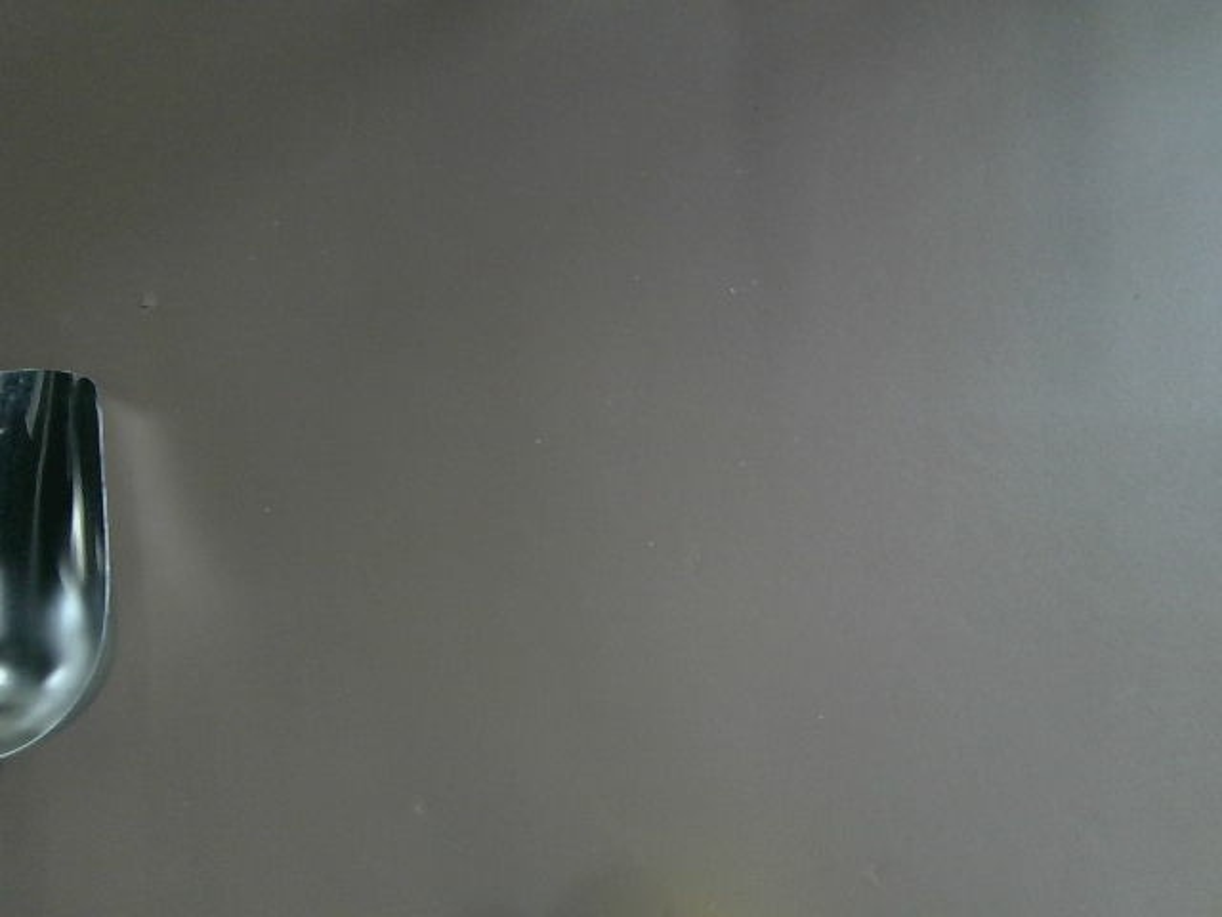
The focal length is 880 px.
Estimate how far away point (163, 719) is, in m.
0.361
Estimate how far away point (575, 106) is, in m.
0.349
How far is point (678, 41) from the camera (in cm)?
34.7
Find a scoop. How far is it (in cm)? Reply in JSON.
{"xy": [52, 482], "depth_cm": 35.4}
